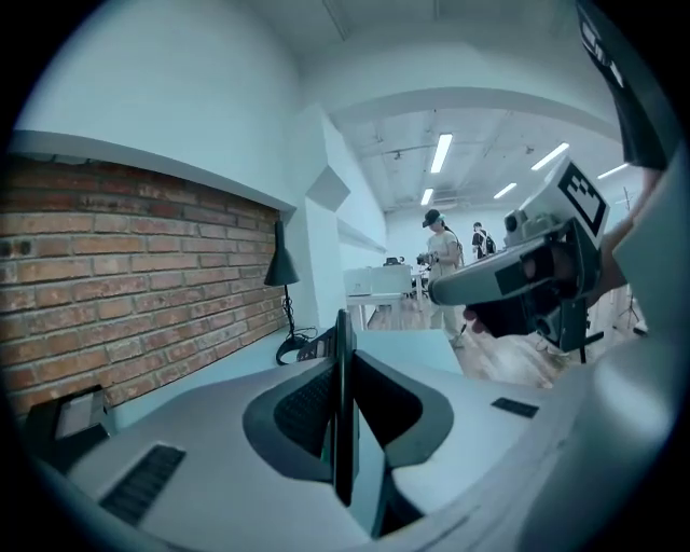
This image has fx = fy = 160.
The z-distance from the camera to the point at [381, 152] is 8 feet.
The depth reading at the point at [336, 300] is 4 feet.
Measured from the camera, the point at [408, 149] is 8 feet away.
